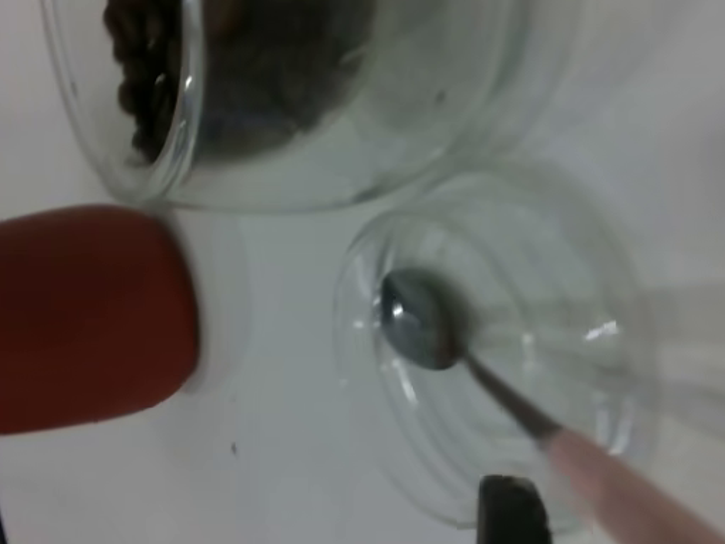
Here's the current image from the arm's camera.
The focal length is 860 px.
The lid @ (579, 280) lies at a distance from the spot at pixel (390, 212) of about 6.8 centimetres.
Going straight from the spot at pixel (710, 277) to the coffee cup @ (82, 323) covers 23.9 centimetres.
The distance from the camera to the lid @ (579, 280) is 18.7 centimetres.
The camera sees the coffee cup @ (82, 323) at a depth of 32.8 centimetres.
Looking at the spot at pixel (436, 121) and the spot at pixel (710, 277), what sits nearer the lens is the spot at pixel (710, 277).
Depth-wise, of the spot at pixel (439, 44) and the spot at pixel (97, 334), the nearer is the spot at pixel (439, 44).
